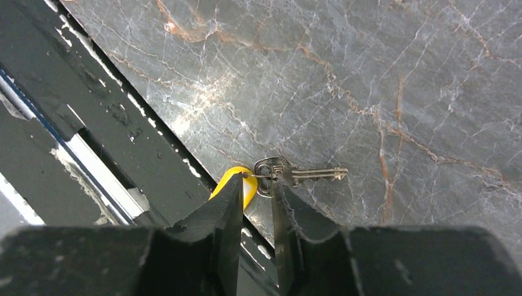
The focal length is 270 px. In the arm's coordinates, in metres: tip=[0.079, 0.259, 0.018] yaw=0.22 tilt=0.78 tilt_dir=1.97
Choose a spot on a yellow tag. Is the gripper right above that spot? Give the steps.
Yellow tag: at (248, 180)
Spot straight below the gripper: (259, 175)
Gap right in the image ~ -0.007 m
Gap up in the image ~ -0.003 m
Image right, in the arm's axes = (cos(yaw), sin(yaw)) = (cos(0.22), sin(0.22)) = (0.976, 0.218)
Image up, in the arm's axes = (-sin(yaw), cos(yaw)) = (-0.218, 0.976)
Move = gap right * image right + gap up * image up = -0.007 * (0.976, 0.218) + (-0.003) * (-0.218, 0.976) = (-0.006, -0.004) m
Target = tip + move = (0.079, 0.259) + (-0.006, -0.004) = (0.073, 0.255) m
Distance to move = sqrt((-0.006)**2 + (-0.004)**2) = 0.007 m
Lined up (within 0.02 m)? 0.007 < 0.02, so yes
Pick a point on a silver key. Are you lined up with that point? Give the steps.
Silver key: at (273, 166)
Spot straight below the gripper: (259, 175)
Gap right in the image ~ 0.007 m
Gap up in the image ~ 0.006 m
Image right, in the arm's axes = (cos(yaw), sin(yaw)) = (cos(0.22), sin(0.22)) = (0.976, 0.218)
Image up, in the arm's axes = (-sin(yaw), cos(yaw)) = (-0.218, 0.976)
Move = gap right * image right + gap up * image up = 0.007 * (0.976, 0.218) + 0.006 * (-0.218, 0.976) = (0.006, 0.007) m
Target = tip + move = (0.079, 0.259) + (0.006, 0.007) = (0.085, 0.266) m
Distance to move = sqrt(0.006**2 + 0.007**2) = 0.009 m
Lined up (within 0.02 m)? 0.009 < 0.02, so yes
